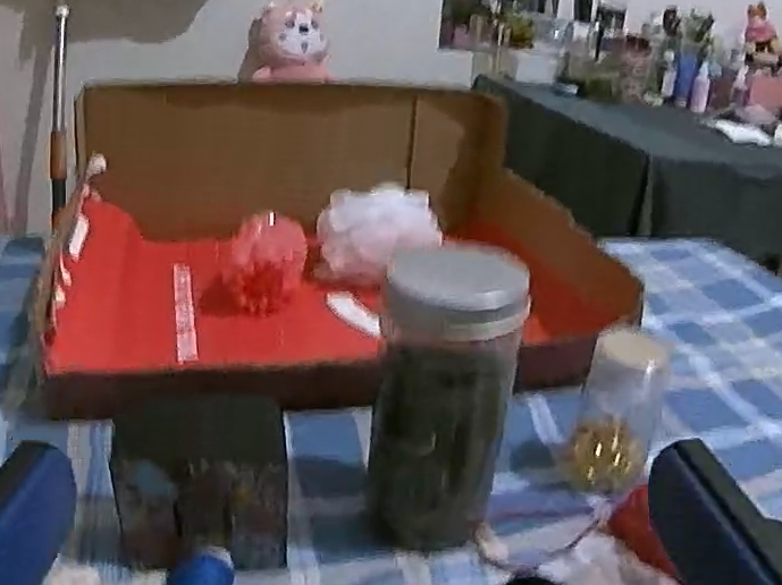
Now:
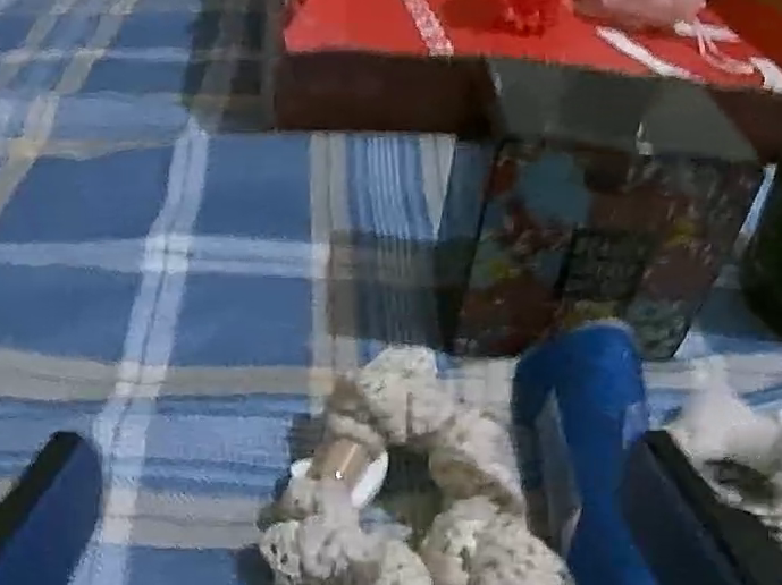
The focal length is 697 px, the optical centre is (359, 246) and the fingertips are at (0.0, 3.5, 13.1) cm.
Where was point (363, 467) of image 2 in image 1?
out of view
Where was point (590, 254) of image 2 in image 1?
[190, 513]
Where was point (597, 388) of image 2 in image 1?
out of view
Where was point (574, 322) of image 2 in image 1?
[196, 549]
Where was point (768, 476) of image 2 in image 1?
out of view
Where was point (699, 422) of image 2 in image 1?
out of view
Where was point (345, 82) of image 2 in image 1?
[90, 389]
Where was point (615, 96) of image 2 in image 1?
[179, 422]
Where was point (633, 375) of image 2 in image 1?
[221, 582]
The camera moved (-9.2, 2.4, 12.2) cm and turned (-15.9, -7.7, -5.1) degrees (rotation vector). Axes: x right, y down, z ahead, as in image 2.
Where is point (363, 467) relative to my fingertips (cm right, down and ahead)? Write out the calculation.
Same point in image 1: out of view, so can't triangulate
Depth by eye: about 13.3 cm
Right of the camera: about 0.1 cm
Down from the camera: about 4.4 cm
Offset = (right, down, depth) - fingertips = (0.1, 4.4, 13.3) - (0.0, 3.5, 13.1) = (0.1, 0.9, 0.2) cm
Would closing now pinch that exact spot? yes
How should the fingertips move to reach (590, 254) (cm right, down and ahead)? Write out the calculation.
Same point in image 1: (190, 513)
Lens distortion: too large to triangulate
Depth by eye: about 15.9 cm
Right of the camera: about 5.5 cm
Down from the camera: about 0.2 cm
Offset = (right, down, depth) - fingertips = (5.5, 0.2, 15.9) - (0.0, 3.5, 13.1) = (5.5, -3.3, 2.8) cm
Would closing now pinch that exact spot? no
